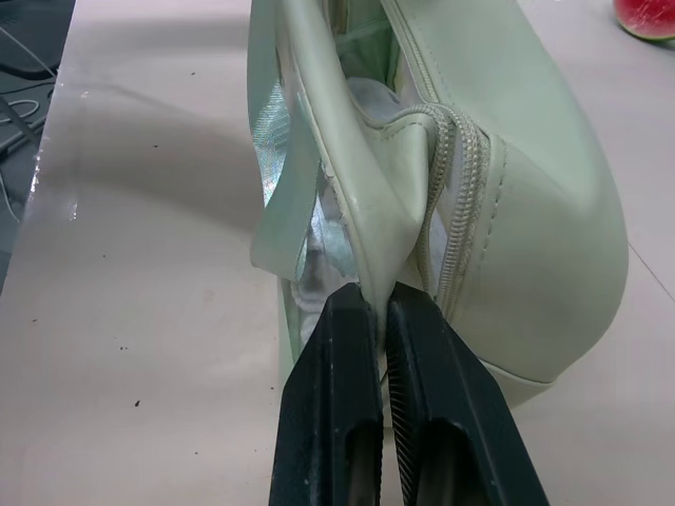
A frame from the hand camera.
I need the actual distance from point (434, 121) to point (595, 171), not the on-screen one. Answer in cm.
4.7 cm or so.
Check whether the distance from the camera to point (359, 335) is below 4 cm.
No.
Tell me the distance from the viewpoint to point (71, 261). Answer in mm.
Around 228 mm.
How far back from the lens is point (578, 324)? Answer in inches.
Maybe 4.1 in.
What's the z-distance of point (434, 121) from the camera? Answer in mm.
It's about 91 mm away.
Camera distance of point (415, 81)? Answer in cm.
Around 11.5 cm.
